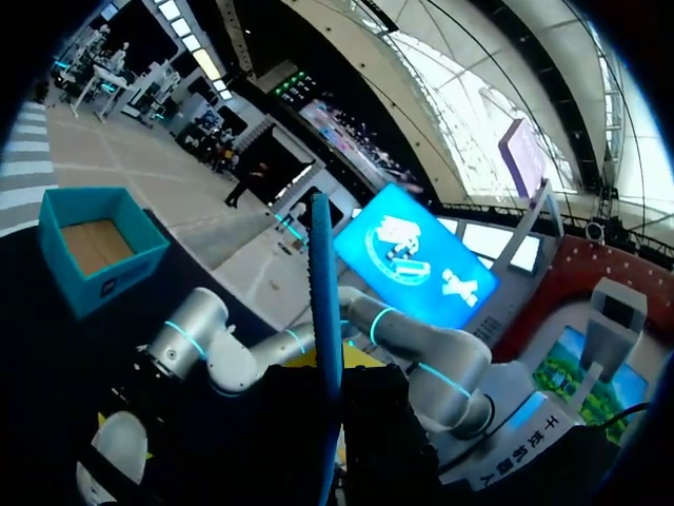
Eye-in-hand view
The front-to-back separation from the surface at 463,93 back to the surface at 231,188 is 271 centimeters.
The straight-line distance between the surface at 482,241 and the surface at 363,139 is 490 centimeters.
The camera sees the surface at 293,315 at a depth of 324 centimeters.
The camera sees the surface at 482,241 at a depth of 283 centimeters.
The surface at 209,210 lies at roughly 351 centimeters from the camera.
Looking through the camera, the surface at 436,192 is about 605 centimeters away.
